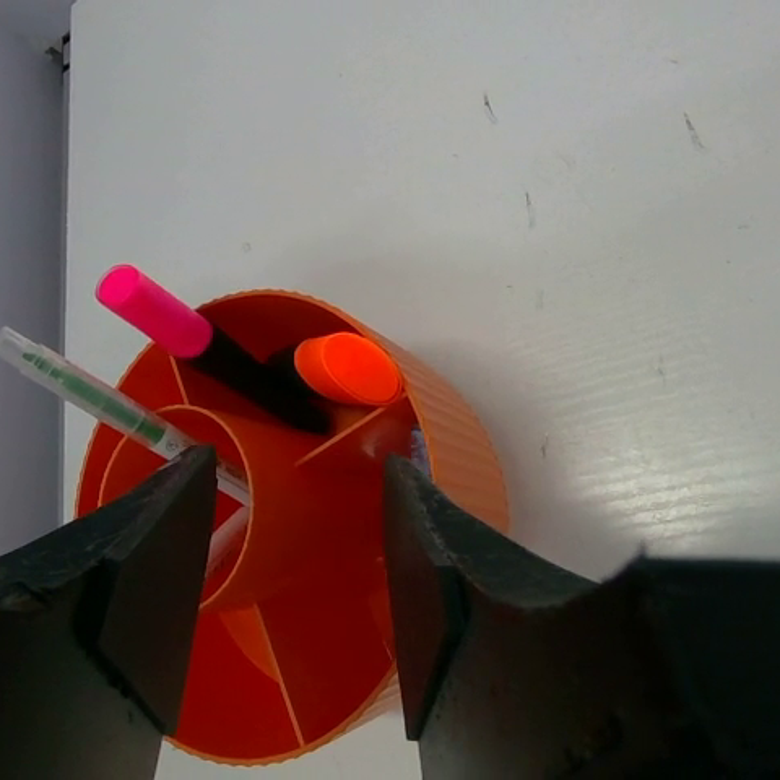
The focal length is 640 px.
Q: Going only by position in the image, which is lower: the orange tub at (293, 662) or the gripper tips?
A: the orange tub at (293, 662)
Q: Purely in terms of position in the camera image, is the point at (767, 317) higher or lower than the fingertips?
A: higher
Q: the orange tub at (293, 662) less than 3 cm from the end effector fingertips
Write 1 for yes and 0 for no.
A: 0
